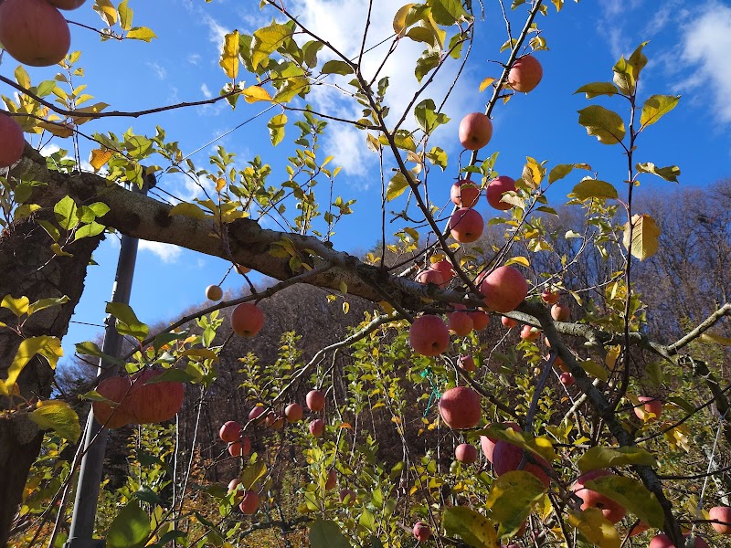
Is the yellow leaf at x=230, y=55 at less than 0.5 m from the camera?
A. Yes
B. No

B

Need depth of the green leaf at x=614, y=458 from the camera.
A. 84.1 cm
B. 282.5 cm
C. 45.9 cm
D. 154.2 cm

C

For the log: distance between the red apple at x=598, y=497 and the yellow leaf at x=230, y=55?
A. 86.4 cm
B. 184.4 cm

A

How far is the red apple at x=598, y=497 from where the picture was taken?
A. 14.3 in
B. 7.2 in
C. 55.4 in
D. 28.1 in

D

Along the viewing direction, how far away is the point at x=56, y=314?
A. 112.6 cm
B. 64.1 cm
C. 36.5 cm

A

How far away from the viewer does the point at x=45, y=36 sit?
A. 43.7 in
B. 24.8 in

B

